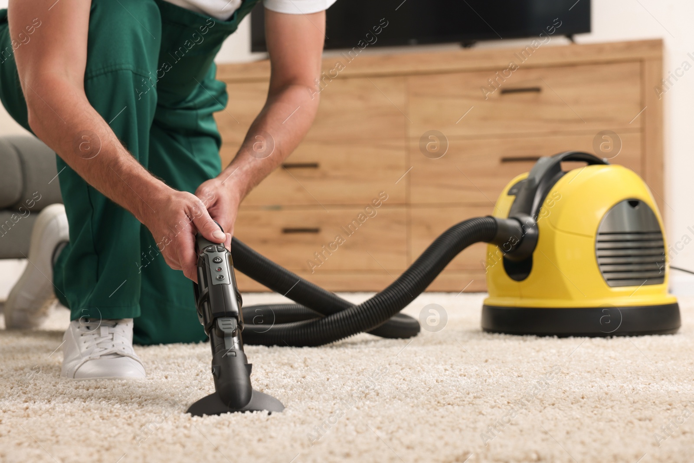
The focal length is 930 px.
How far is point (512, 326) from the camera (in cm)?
179.5
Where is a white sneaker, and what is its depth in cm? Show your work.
Pixel: (37, 272)
Edge pixels: (20, 327), (59, 204)
Span in pixels = √((59 - 20)² + (327 - 204)²) = 129 px
True span ≈ 28.2 cm
Distance from the camera = focal length · true span / span in pixels = 930 · 28.2 / 129 = 203.3 cm
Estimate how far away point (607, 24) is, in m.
3.220
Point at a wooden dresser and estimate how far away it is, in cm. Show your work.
Pixel: (411, 162)
Edge pixels: (241, 210), (661, 78)
Span in pixels = √((661 - 241)² + (210 - 78)²) = 440 px
True span ≈ 139.6 cm
Distance from the camera = focal length · true span / span in pixels = 930 · 139.6 / 440 = 295.1 cm
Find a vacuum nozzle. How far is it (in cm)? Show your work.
Pixel: (224, 335)
Edge pixels: (203, 237), (238, 410)
Span in pixels = √((238 - 203)² + (410 - 237)²) = 177 px
True span ≈ 23.4 cm
Distance from the camera = focal length · true span / span in pixels = 930 · 23.4 / 177 = 122.9 cm
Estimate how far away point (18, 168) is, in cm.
265.1
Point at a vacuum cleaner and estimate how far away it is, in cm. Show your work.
Pixel: (529, 276)
Edge pixels: (206, 332), (661, 234)
Span in pixels = √((661 - 206)² + (332 - 234)²) = 465 px
True span ≈ 87.7 cm
Distance from the camera = focal length · true span / span in pixels = 930 · 87.7 / 465 = 175.4 cm
